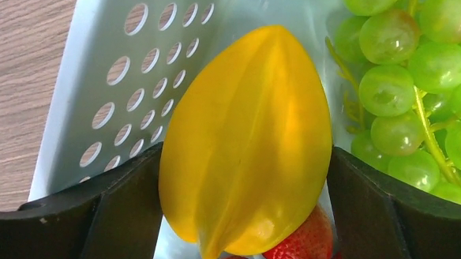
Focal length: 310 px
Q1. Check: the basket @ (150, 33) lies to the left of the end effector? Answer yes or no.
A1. Yes.

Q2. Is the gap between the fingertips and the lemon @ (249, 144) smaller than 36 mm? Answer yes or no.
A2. No.

